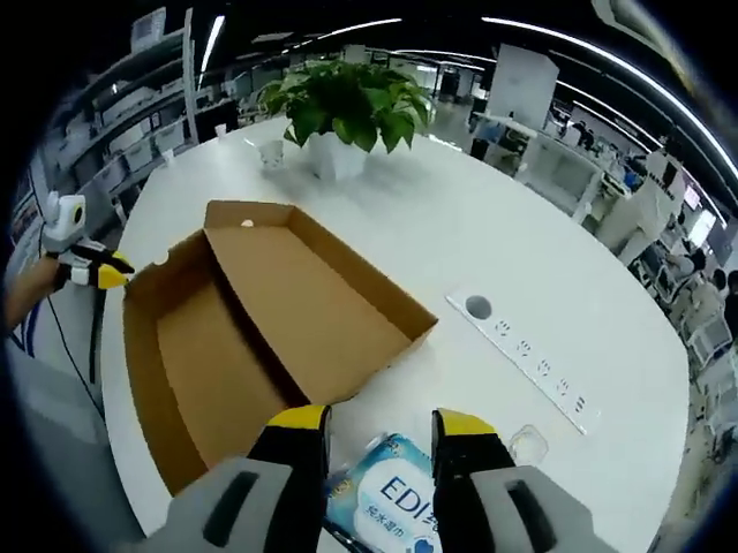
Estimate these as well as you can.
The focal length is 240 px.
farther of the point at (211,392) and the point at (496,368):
The point at (496,368)
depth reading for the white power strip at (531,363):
27.3 centimetres
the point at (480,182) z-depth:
60.7 centimetres
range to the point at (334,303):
26.7 centimetres
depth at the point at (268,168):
54.9 centimetres
